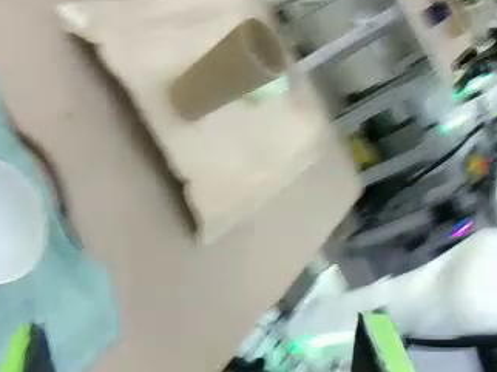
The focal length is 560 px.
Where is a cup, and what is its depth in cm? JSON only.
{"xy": [246, 60], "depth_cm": 65.3}
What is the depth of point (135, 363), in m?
0.57
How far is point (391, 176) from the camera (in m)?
2.65
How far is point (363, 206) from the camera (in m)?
2.67
